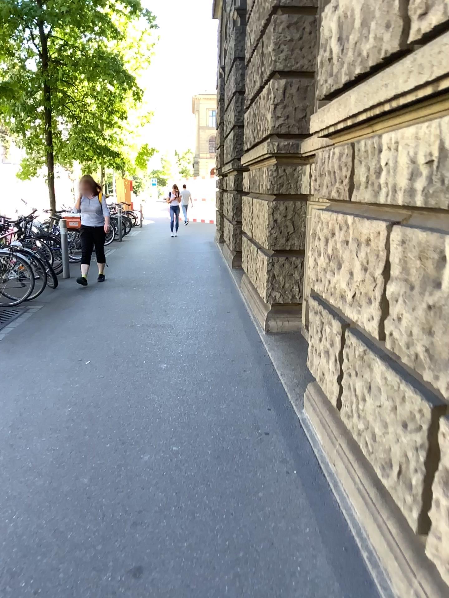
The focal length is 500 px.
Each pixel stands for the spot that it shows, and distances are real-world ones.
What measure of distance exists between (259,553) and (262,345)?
8.34ft

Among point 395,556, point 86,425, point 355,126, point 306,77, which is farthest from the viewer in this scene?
point 306,77

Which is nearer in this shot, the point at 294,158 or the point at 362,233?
the point at 362,233

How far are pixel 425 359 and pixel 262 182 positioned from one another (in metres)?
3.35

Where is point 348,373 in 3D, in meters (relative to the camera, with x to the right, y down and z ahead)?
(0.56, 0.35, 2.25)

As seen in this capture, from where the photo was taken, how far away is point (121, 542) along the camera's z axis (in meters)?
2.02

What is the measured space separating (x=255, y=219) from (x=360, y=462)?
3128 mm

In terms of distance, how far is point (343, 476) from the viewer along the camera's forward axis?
2.29 meters

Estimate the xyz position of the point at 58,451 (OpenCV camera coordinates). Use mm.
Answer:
(-912, 839, 2723)

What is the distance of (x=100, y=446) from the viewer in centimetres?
277

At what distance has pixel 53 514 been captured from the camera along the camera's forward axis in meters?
2.20

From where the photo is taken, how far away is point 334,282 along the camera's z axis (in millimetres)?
2484

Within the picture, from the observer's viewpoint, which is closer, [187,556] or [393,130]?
[393,130]

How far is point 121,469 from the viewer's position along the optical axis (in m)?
2.53

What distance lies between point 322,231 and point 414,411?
1.40m

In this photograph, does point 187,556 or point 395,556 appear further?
point 187,556

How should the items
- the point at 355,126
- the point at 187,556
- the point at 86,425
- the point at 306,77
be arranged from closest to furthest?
the point at 187,556, the point at 355,126, the point at 86,425, the point at 306,77

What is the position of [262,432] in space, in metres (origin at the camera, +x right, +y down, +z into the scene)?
(0.21, 0.79, 2.91)

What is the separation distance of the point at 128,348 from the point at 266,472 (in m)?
2.25

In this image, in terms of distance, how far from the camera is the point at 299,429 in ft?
9.59

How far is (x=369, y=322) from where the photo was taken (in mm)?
1960

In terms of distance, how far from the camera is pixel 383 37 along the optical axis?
1.77m

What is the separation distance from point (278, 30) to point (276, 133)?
870 mm
